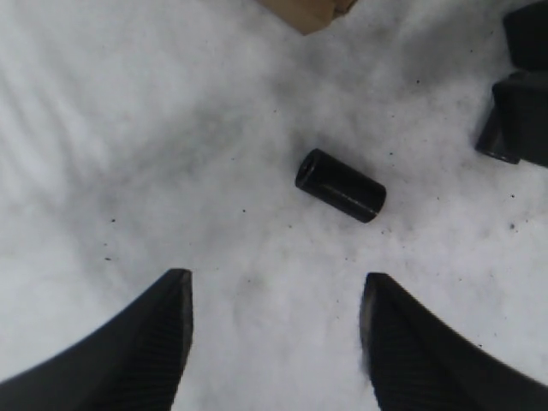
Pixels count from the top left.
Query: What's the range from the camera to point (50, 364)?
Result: Somewhere near 7.0 cm.
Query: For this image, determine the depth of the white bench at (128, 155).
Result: Roughly 16.3 cm.
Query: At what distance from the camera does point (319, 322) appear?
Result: 19.2 cm or so.
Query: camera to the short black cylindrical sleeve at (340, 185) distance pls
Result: It's 16.1 cm away.
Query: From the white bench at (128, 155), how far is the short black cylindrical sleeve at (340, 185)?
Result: My estimate is 8.2 cm.
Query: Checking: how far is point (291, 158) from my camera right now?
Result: It's roughly 17.1 cm from the lens.
